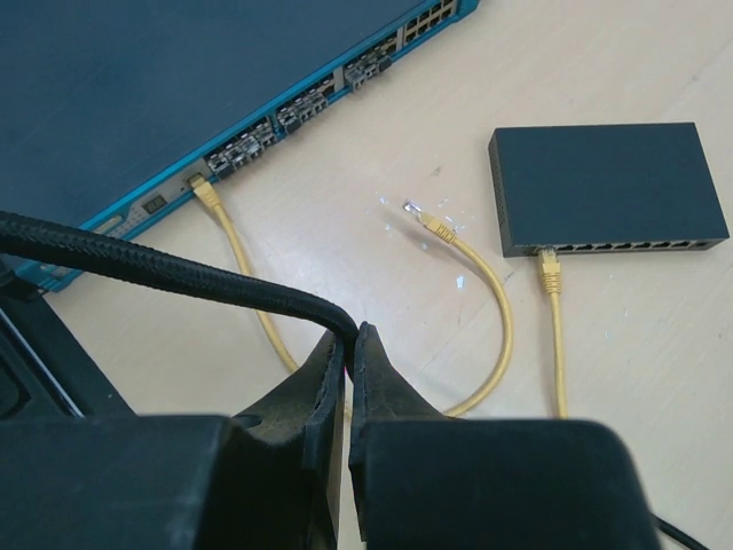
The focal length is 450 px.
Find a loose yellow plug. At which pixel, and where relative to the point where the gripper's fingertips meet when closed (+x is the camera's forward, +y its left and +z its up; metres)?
[430, 221], offset (0.167, -0.048, 0.059)

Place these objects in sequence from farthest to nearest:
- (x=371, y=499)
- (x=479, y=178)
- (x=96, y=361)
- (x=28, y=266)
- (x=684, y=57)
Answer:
(x=684, y=57) > (x=479, y=178) > (x=96, y=361) > (x=28, y=266) > (x=371, y=499)

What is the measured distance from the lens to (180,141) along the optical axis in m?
0.33

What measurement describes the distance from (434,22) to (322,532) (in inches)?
16.77

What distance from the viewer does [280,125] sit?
361 mm

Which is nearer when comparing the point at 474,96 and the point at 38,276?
the point at 38,276

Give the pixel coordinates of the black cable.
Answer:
(150, 267)

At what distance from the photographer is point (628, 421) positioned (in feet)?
1.00

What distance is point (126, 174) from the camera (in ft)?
1.04

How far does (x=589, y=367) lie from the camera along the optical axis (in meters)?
0.32

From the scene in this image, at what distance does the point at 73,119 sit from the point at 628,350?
0.44m

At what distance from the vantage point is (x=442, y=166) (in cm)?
36.7

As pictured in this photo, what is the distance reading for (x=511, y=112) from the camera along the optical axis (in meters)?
0.38

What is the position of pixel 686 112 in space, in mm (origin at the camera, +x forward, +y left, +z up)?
(382, -271, 141)

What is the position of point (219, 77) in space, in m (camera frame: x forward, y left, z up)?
(0.345, 0.115, 0.154)

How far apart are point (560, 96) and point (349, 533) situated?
0.41 meters

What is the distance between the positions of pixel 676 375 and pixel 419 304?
0.609 feet

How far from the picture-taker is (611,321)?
32.6cm

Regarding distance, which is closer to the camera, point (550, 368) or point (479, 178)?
point (550, 368)
